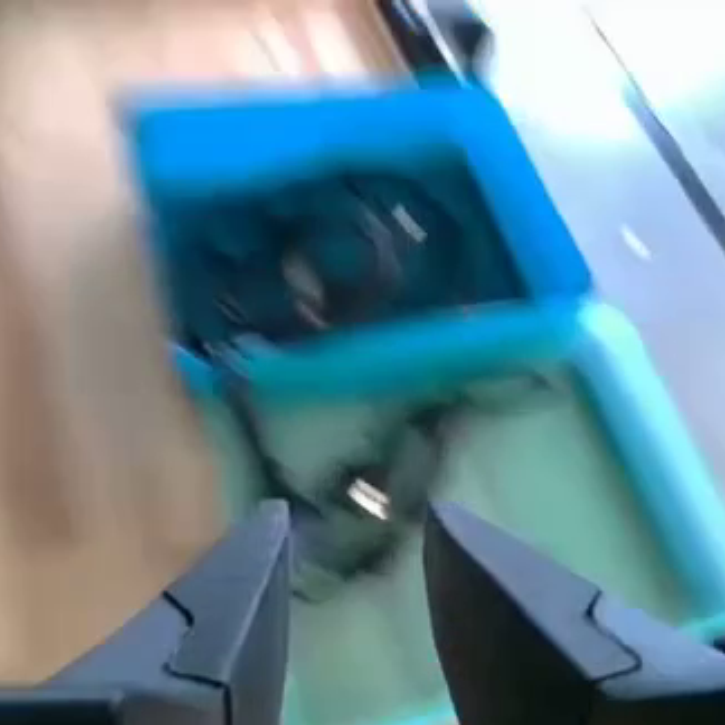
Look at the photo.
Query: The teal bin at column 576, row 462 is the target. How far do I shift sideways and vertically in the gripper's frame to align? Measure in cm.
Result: right: 16.2 cm, then down: 13.6 cm
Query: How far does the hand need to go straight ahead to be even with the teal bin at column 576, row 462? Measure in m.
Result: approximately 0.314 m
